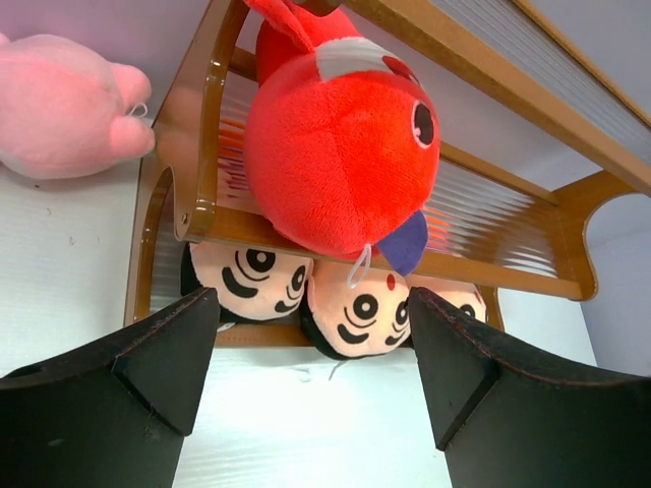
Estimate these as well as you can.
Relative to the jaws, the side-to-side position of the red stuffed fish seen at [342, 141] is 12 millimeters right.
To be level with the red stuffed fish seen at [342, 141], the gripper must still advance 64 millimeters.
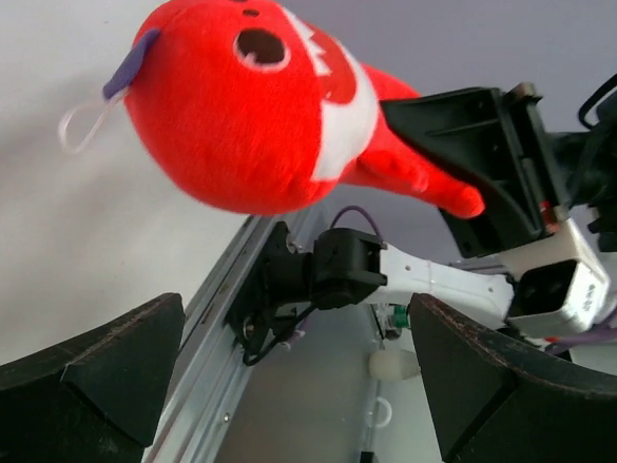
Relative to the jaws, the side-to-side position of the red stuffed fish seen at [256, 111] is 17 millimeters left.
To be level with the red stuffed fish seen at [256, 111], the gripper must still advance 73 millimeters.
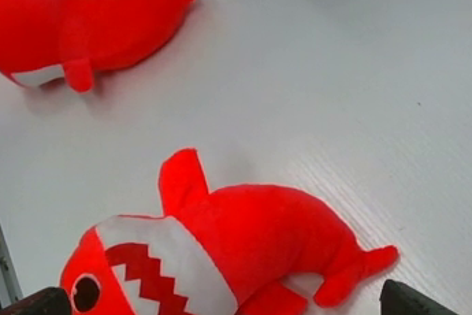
Relative to the jaws, the side-to-side position of the red fish seen at [159, 285] is 41 millimeters left.
To be level with the red fish seen at [159, 285], the gripper must still advance 91 millimeters.
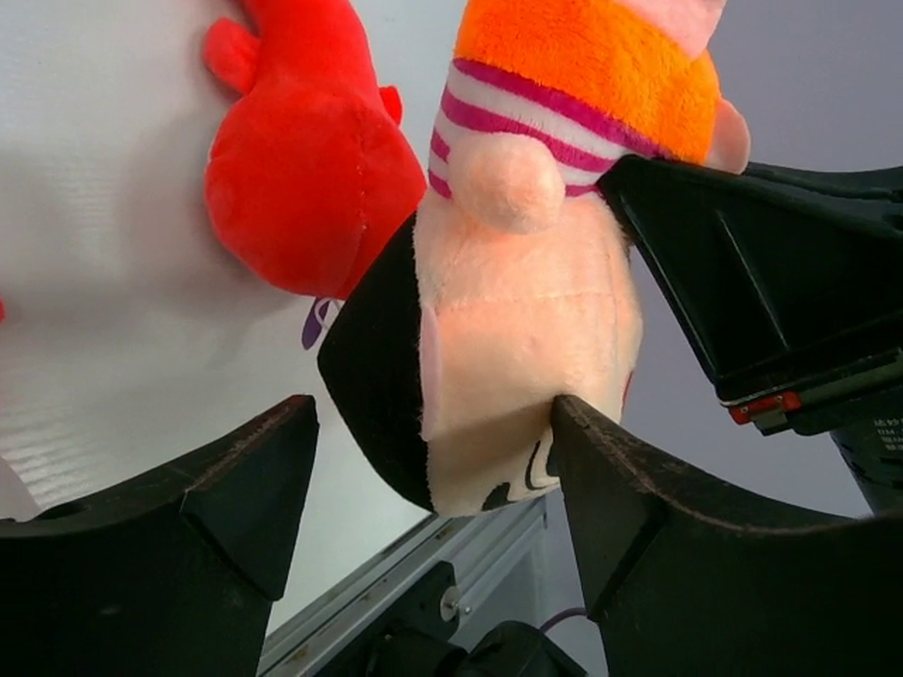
Relative to the jaws, the side-to-side position of the red fish seen at [315, 175] is 56 millimeters left.
To be level with the red fish seen at [315, 175], the gripper must still advance 132 millimeters.
